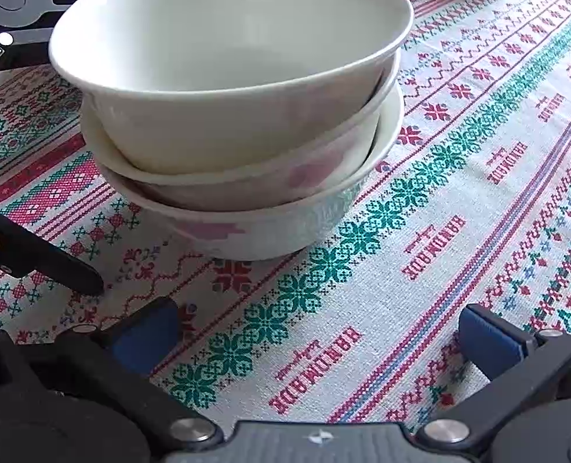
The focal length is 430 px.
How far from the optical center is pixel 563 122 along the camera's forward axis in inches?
8.54

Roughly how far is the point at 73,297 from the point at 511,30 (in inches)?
13.63

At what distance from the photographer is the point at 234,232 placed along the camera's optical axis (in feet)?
0.417

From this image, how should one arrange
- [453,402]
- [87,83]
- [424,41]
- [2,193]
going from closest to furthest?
1. [87,83]
2. [453,402]
3. [2,193]
4. [424,41]

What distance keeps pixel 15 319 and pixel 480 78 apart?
0.287 metres

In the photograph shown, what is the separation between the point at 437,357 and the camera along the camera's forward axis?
0.478 feet

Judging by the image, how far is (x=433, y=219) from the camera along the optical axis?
0.595 feet

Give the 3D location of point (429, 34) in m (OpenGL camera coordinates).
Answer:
(0.101, 0.140, -0.273)

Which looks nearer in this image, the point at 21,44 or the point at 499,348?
the point at 499,348

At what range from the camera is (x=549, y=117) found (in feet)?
0.722

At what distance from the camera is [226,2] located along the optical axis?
0.157m

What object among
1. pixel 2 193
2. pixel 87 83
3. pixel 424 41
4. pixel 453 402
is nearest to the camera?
pixel 87 83

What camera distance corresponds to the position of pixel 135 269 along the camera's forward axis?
173mm

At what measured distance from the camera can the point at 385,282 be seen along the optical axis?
165 millimetres

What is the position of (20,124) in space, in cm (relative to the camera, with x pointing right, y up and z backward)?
(-17.2, 6.5, -23.5)

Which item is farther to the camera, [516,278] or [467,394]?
[516,278]

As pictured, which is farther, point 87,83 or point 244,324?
point 244,324

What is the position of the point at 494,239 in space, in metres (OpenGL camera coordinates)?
(0.091, -0.004, -0.173)

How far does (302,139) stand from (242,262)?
81 millimetres

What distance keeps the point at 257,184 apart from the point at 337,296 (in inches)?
2.74

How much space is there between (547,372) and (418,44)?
0.819ft

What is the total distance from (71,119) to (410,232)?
0.202 meters

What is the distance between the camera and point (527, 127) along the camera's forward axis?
8.48 inches
